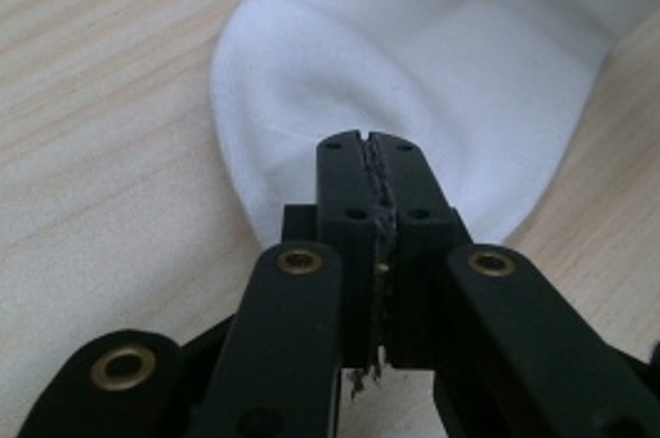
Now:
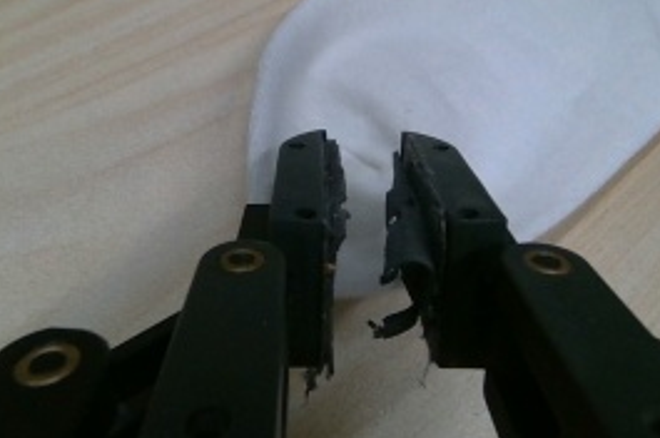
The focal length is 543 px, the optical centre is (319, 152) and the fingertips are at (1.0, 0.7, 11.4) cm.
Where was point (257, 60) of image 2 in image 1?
[207, 91]
